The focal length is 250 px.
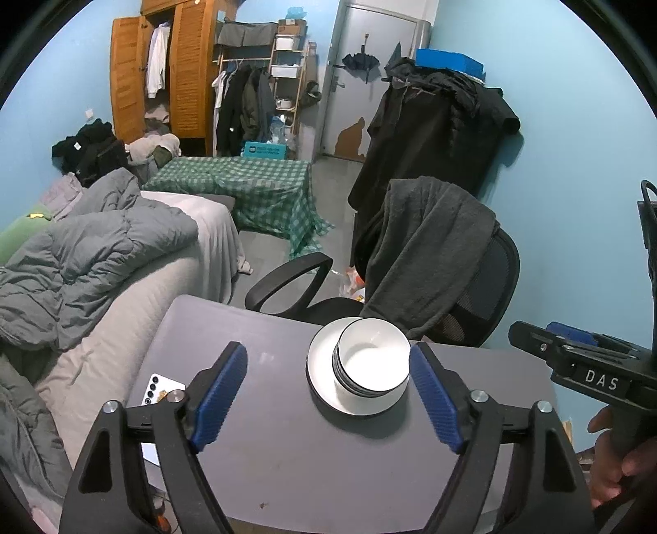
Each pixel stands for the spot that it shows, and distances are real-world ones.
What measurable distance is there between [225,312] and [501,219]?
97.0cm

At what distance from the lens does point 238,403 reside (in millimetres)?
326

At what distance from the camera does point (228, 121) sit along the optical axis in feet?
5.046

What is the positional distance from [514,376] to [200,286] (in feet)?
3.439

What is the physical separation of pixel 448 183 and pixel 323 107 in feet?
6.748

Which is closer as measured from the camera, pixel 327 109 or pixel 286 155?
pixel 286 155

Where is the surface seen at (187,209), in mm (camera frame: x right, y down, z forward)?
(-603, -293, 940)

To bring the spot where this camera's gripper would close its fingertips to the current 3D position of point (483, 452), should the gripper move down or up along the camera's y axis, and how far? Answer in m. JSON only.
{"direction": "down", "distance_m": 0.019}

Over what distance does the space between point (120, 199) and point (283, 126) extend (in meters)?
1.256

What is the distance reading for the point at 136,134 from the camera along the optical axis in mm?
1408

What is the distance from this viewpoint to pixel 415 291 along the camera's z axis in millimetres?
613

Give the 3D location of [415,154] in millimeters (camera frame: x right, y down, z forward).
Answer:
(338, -469, 838)

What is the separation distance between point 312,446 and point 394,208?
1.663 ft

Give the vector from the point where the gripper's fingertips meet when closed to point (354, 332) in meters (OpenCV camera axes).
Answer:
(0.038, 0.040, 0.204)

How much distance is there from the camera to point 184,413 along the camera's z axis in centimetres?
7.1

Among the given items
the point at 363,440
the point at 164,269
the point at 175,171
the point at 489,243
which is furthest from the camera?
the point at 175,171

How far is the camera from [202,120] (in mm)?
1516

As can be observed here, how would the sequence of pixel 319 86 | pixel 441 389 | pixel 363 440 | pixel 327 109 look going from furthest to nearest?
pixel 327 109, pixel 319 86, pixel 363 440, pixel 441 389

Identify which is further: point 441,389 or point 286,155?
point 286,155

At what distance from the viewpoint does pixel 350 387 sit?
0.943 ft

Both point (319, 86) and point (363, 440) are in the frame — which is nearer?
point (363, 440)

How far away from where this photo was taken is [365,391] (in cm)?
28.0

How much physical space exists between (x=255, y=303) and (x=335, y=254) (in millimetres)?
1061

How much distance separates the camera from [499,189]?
780 millimetres

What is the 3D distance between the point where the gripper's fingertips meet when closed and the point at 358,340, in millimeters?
223

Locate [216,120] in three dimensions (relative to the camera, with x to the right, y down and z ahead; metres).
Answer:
(-0.856, -1.209, 1.539)

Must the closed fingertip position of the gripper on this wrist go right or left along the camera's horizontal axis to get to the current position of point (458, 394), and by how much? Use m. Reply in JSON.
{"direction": "right", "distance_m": 0.051}
